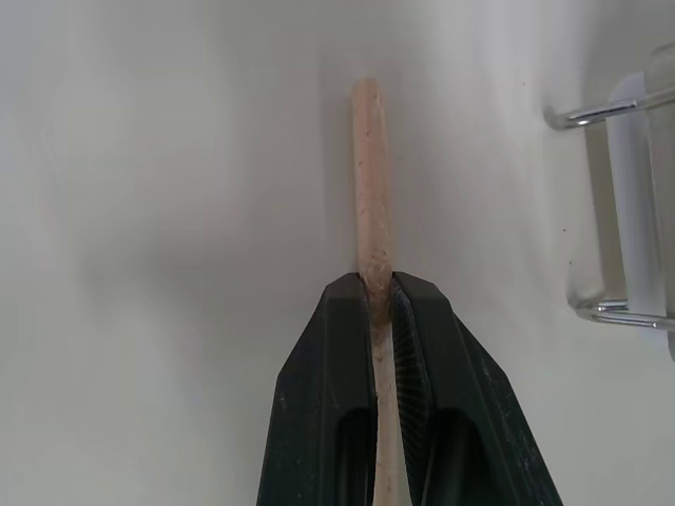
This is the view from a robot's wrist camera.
So which is further, the spot at pixel (x=358, y=162) or the spot at pixel (x=489, y=401)?
=> the spot at pixel (x=358, y=162)
Nearer to camera: the spot at pixel (x=485, y=387), or the spot at pixel (x=167, y=136)?
=> the spot at pixel (x=485, y=387)
What's the depth to the chopstick at (x=368, y=170)?
=> 9.6cm
What is the depth value of the spot at pixel (x=335, y=127)?
=> 10.1cm
Find the distance between the spot at pixel (x=117, y=104) and the camera.
=> 9.1cm
depth from camera for the spot at pixel (x=54, y=279)
=> 9.3cm
